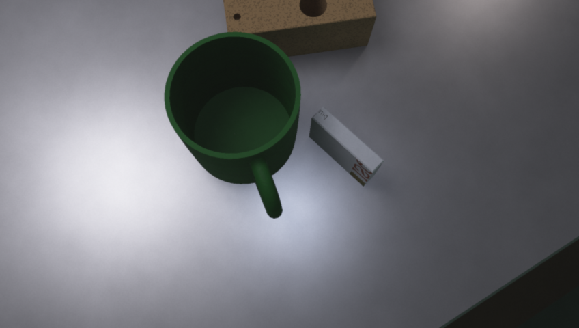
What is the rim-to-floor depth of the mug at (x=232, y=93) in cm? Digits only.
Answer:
7.1
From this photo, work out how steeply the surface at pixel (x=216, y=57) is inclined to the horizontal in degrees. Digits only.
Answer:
89
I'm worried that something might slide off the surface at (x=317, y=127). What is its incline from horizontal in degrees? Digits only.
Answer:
89
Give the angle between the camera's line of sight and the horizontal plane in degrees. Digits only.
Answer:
75
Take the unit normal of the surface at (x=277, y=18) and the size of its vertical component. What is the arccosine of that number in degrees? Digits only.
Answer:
0
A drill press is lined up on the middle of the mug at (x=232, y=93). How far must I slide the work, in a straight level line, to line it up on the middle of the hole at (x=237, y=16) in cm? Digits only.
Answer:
7.0
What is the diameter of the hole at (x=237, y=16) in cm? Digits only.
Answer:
0.5
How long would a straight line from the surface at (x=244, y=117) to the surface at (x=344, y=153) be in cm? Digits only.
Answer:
8.2
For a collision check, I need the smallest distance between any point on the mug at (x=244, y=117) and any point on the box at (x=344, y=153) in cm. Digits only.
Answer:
0.8
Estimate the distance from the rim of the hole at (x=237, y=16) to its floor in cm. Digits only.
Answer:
0.7
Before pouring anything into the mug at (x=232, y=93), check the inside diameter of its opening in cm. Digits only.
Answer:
7.4
